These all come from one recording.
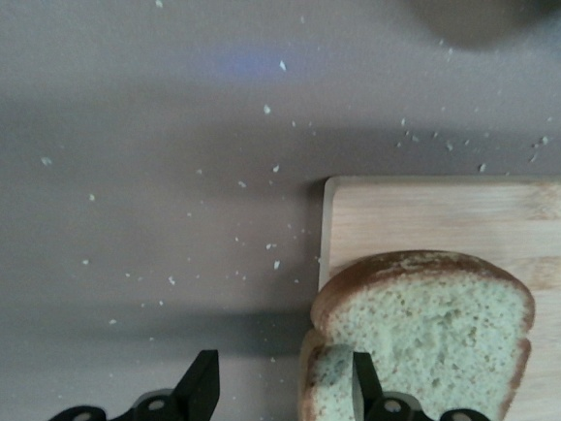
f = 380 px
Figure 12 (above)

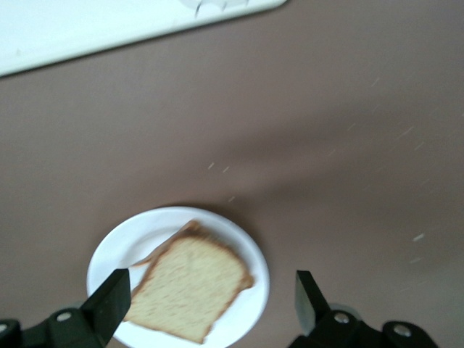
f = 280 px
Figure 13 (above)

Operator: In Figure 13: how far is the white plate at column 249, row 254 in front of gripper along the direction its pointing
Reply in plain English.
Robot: 6.8 inches or so.
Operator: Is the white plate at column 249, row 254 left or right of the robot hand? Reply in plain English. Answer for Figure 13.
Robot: Pretty sure it's right.
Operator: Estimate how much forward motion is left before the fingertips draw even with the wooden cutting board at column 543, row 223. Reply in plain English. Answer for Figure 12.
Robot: I'd say 0.5 inches.
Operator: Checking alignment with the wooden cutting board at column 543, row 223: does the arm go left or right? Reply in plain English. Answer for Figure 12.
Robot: Right, as far as I can tell.
